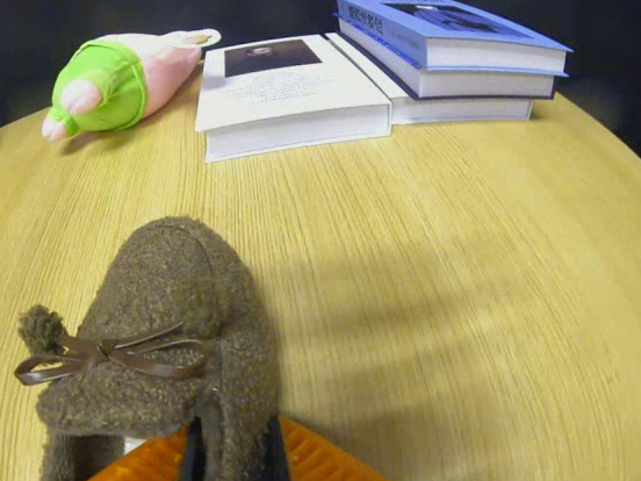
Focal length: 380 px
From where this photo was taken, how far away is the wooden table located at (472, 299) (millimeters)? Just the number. 212
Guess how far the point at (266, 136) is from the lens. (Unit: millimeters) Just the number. 306
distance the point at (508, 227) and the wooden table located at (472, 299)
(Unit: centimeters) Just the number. 7.8
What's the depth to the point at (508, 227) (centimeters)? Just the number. 25.1
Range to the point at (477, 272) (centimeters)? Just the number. 22.5
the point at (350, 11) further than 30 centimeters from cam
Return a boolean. True
